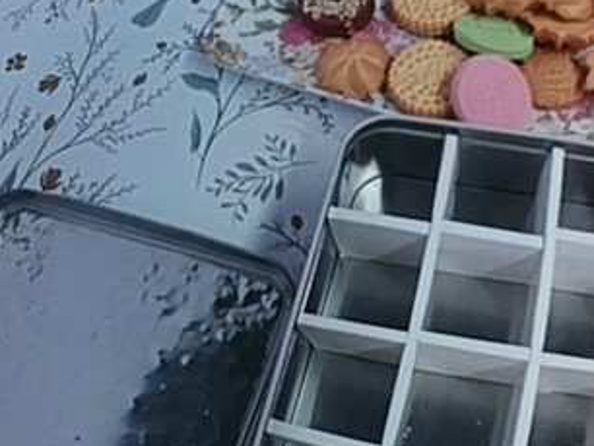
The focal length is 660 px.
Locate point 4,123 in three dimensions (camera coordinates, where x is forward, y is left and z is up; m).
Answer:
(0.385, 0.184, 0.061)

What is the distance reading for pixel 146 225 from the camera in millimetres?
329

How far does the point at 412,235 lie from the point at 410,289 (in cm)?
4.3

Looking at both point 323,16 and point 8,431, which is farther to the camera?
point 323,16

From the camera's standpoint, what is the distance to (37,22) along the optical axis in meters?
0.424

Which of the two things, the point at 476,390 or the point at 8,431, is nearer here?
the point at 476,390

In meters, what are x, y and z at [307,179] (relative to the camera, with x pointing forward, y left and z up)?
(0.333, -0.005, 0.022)

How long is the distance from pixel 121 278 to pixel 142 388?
5.8cm

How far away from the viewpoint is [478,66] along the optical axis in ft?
1.027

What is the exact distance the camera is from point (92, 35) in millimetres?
407

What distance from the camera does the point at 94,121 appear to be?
373mm

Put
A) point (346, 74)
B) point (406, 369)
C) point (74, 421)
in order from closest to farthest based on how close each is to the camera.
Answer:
1. point (406, 369)
2. point (74, 421)
3. point (346, 74)

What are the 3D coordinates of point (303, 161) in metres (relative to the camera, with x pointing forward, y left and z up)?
(0.337, -0.003, 0.031)

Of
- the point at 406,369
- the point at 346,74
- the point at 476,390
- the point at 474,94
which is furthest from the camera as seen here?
the point at 346,74

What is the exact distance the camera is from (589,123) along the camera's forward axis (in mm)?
317

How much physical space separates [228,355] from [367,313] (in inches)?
2.58

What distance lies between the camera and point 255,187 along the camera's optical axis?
1.101ft

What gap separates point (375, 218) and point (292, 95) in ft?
0.405

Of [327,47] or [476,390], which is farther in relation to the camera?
[327,47]

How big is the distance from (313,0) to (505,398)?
0.778 ft

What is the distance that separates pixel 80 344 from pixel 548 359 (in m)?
0.212

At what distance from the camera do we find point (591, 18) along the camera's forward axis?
33.0cm

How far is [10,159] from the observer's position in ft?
1.215
